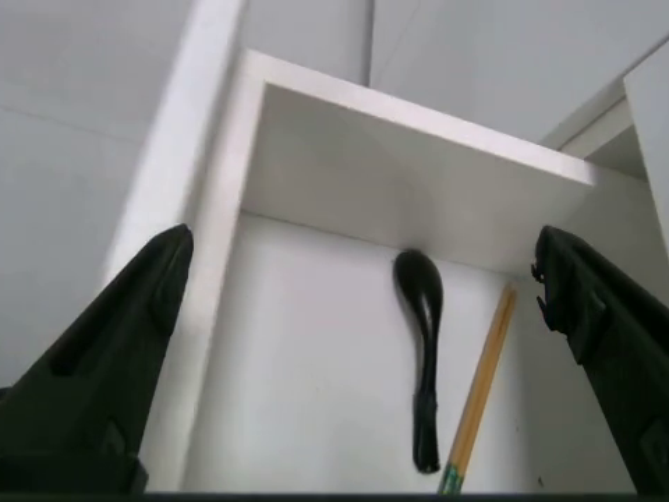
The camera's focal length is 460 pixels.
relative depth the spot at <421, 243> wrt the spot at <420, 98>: -23 centimetres
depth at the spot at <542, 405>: 33 centimetres
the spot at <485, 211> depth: 31 centimetres
